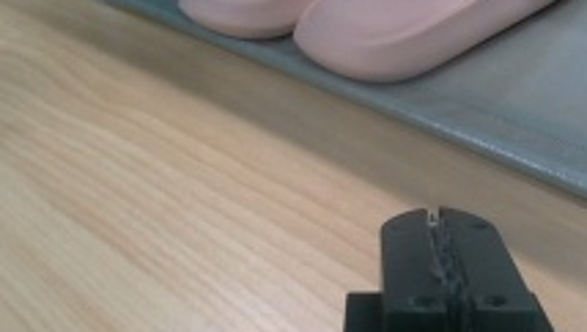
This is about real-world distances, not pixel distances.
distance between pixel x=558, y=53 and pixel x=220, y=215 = 0.210 m
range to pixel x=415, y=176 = 0.287 m
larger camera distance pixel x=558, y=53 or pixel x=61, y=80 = Pixel x=61, y=80
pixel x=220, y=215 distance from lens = 0.295 m
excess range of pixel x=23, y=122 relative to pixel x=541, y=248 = 0.147 m
